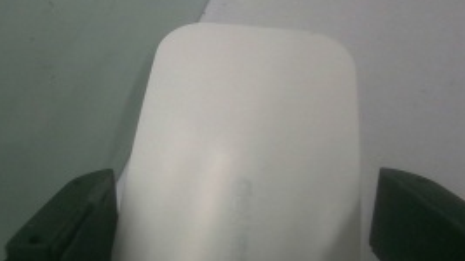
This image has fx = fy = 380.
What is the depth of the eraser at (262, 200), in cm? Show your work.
True span ≈ 5.5 cm
Opposite edges: (119, 200), (359, 200)
Apparent span = 359 - 119 = 240 px
Depth = focal length * true span / apparent span = 380 * 5.5 / 240 = 8.7 cm
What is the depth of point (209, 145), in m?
0.089
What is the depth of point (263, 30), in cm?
10.0
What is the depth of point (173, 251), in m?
0.084
